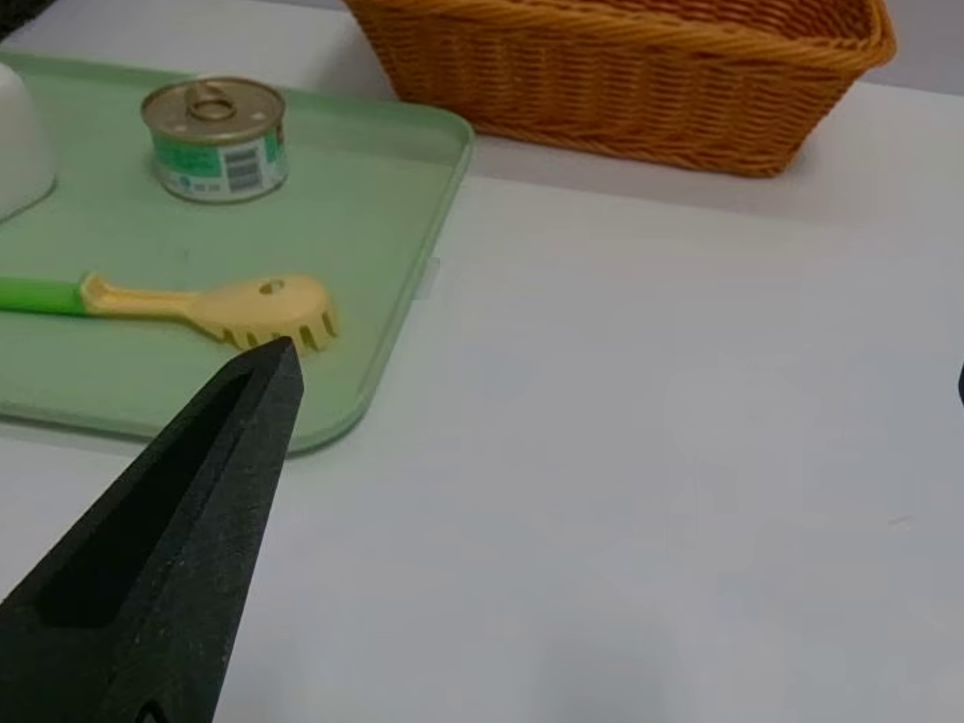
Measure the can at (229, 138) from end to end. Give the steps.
Physical size ≈ 5.7 cm
Edge pixels: (153, 142), (283, 136)
Size in the image = √((283 - 153)² + (142 - 136)²) = 130 px
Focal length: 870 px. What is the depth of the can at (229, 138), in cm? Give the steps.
Distance from the camera = focal length × physical size / size in the image = 870 × 5.7 / 130 = 38.1 cm
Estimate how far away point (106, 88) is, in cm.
49.1
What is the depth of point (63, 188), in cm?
41.3
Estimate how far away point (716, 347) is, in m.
0.37
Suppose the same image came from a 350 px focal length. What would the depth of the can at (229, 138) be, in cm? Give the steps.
Distance from the camera = focal length × physical size / size in the image = 350 × 5.7 / 130 = 15.3 cm
